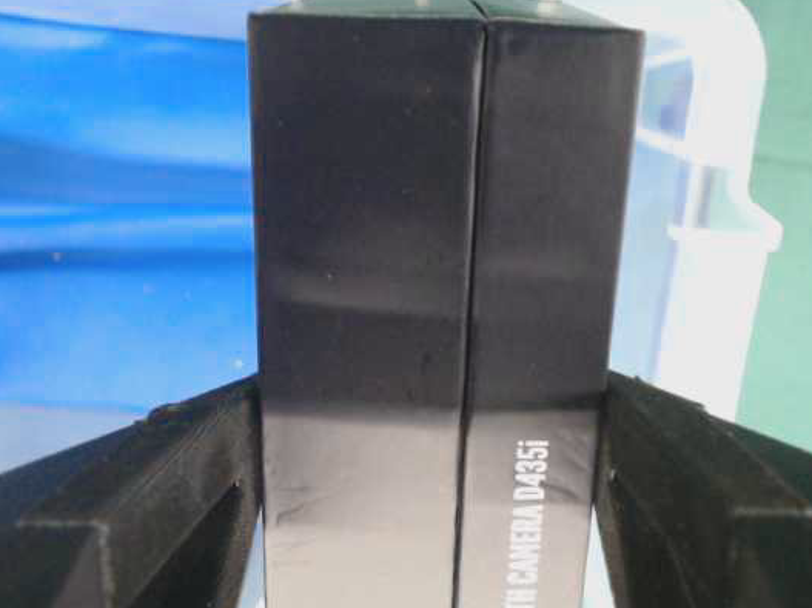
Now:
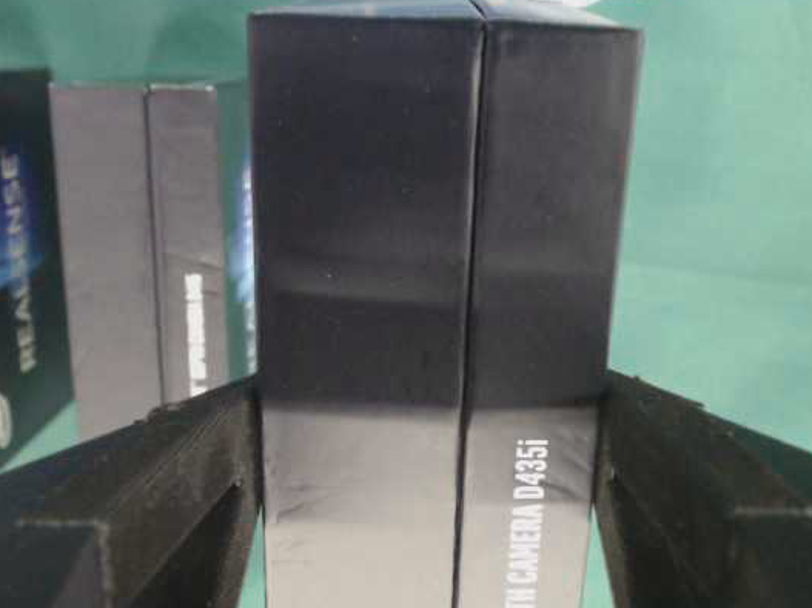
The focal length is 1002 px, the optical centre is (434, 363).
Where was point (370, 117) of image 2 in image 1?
moved
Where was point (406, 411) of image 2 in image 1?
moved
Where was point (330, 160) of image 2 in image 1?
moved
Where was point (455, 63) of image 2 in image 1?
moved
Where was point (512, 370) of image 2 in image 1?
moved
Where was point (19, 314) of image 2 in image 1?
out of view
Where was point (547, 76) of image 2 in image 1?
moved
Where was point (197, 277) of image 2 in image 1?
out of view
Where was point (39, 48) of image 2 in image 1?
hidden
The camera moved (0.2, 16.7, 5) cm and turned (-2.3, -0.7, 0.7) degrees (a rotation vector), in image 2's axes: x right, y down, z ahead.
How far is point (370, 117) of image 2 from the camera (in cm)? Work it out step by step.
Same point in image 1: it moved, so can't triangulate
Estimated depth ≈ 12.8 cm
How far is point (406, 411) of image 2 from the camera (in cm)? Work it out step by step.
Same point in image 1: it moved, so can't triangulate
Estimated depth ≈ 14.5 cm
